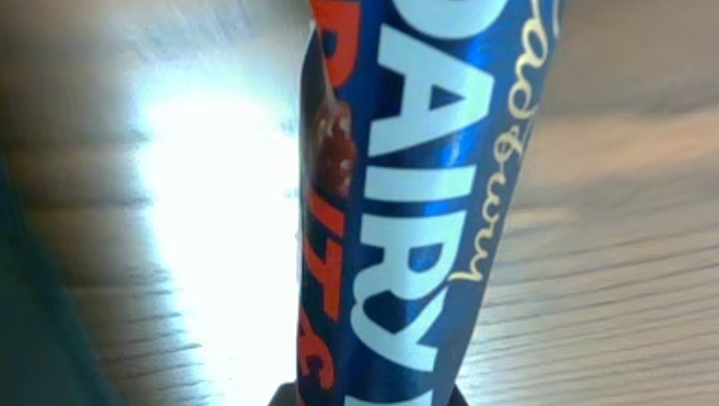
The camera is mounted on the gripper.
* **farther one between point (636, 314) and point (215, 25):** point (636, 314)
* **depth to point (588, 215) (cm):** 13
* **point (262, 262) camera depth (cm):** 13
